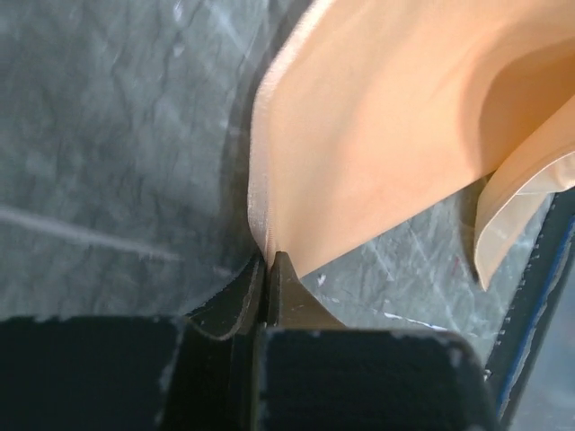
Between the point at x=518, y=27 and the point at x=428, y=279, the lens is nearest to the point at x=518, y=27.
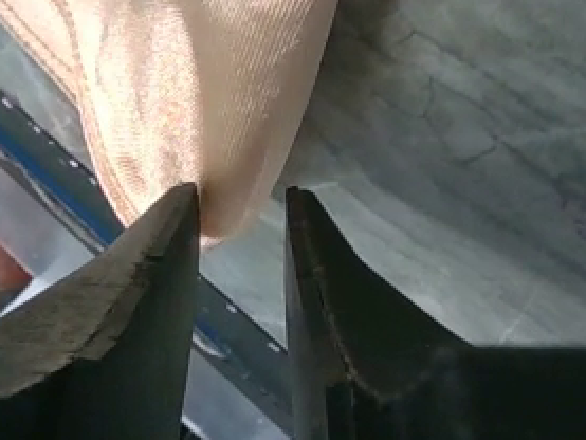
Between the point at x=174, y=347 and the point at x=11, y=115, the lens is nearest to the point at x=174, y=347.
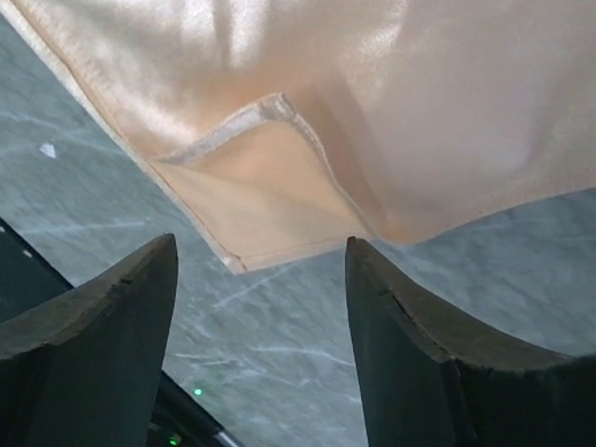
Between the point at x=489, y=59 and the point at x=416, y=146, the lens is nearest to the point at x=489, y=59.
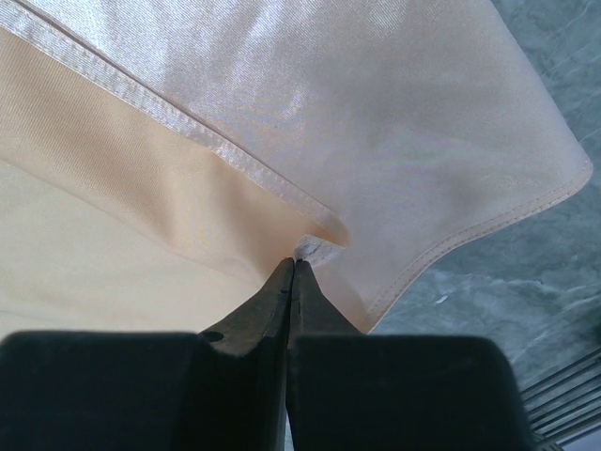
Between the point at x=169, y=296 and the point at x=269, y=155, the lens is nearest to the point at x=269, y=155.
